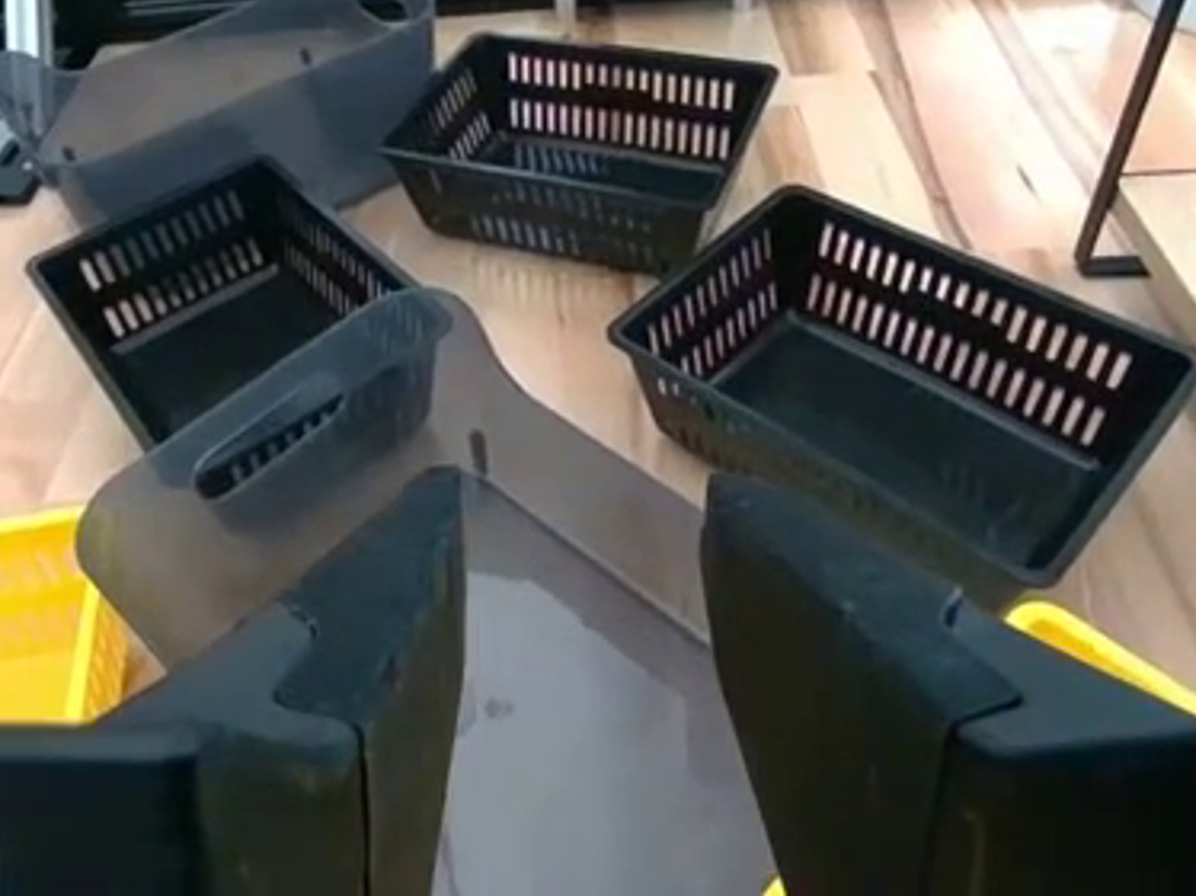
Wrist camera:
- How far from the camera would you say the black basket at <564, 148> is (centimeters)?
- Approximately 52.8 cm.
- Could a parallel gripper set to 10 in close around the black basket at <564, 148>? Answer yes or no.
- Yes.
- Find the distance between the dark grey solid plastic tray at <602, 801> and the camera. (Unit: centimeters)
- Approximately 29.3 cm.
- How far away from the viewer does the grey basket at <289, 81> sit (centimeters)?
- Approximately 45.4 cm.
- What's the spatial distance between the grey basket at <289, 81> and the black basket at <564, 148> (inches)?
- Approximately 5.8 in.
